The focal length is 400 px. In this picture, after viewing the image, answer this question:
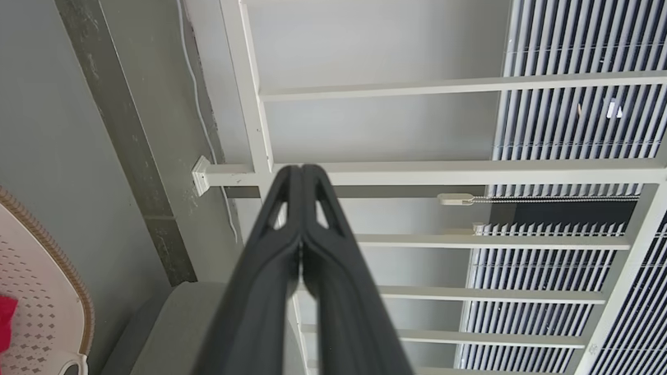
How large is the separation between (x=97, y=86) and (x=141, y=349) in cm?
45.3

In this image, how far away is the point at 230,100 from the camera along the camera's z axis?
104.4 cm

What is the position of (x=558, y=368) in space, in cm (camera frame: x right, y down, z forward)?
(65.6, 52.8, 128.4)

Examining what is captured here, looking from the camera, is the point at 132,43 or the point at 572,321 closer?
the point at 132,43

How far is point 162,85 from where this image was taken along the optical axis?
2.494 ft

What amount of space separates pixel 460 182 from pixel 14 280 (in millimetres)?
795

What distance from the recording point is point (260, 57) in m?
0.992

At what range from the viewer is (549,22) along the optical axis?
0.725m

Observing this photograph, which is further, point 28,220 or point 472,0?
point 472,0

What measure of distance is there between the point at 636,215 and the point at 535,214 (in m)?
0.193

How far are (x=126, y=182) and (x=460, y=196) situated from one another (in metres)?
0.767

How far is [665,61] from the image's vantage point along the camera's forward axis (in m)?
0.747

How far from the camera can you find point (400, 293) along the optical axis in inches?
45.27

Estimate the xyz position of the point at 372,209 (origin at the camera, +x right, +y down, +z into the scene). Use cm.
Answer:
(11.0, 6.1, 121.2)

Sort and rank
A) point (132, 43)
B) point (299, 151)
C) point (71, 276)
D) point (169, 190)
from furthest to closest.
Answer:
1. point (299, 151)
2. point (169, 190)
3. point (132, 43)
4. point (71, 276)

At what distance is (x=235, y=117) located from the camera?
3.503 ft

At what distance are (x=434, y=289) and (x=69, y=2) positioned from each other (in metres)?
1.054

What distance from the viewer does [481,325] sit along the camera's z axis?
1.232 meters

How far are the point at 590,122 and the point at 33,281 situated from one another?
984 millimetres

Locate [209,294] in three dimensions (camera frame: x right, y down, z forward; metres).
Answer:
(-0.230, 0.198, 0.738)

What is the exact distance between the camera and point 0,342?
17.25 inches

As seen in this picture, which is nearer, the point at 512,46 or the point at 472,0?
the point at 512,46

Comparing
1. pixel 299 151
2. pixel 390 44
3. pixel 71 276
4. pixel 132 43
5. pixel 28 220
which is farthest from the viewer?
pixel 299 151
